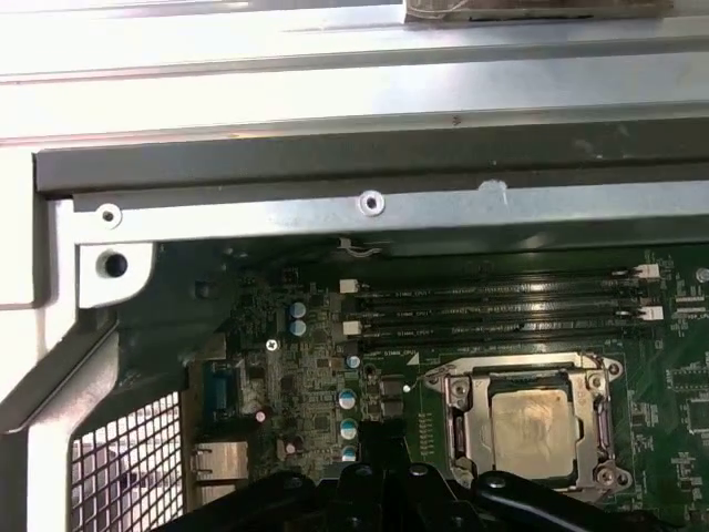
camera to the green motherboard at (687, 409) distance pls
Around 0.225 metres
how far is the green motherboard at (687, 409) from the spot at pixel (544, 309) in real life
Around 0.090 metres
Give me the range from the camera to the spot at pixel (279, 429).
Around 0.225 metres
